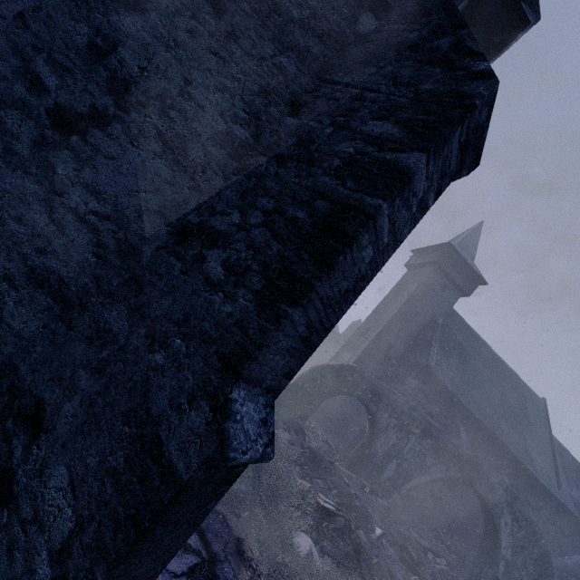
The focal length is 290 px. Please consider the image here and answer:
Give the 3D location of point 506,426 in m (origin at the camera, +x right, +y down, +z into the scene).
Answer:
(14.41, 9.09, 19.33)

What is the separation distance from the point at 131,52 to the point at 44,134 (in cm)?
99

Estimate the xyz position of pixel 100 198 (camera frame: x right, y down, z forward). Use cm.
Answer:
(-156, -76, 238)

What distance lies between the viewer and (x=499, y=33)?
11.1ft

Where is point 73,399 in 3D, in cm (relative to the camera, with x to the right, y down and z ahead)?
(-143, 72, 192)

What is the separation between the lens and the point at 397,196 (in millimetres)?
1894

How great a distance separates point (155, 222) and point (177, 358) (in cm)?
126

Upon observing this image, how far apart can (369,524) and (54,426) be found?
9.47 m

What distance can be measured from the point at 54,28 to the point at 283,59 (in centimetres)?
187

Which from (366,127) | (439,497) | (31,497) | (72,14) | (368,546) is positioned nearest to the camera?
(31,497)

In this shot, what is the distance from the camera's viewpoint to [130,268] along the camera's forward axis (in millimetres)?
2314

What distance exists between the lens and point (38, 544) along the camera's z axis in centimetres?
156

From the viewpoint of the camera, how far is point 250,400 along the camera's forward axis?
1.80m

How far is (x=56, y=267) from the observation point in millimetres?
2318

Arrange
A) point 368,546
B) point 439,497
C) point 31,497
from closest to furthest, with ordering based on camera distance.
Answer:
point 31,497 → point 368,546 → point 439,497

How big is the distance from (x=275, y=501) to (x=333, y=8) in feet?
23.8

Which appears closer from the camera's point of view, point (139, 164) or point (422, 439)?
point (139, 164)

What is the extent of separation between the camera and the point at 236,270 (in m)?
2.00

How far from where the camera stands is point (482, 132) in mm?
2168

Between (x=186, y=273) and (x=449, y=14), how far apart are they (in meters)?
3.05

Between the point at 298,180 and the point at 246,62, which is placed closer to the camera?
the point at 298,180

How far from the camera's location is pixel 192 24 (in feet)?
8.29

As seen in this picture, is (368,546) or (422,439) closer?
(368,546)
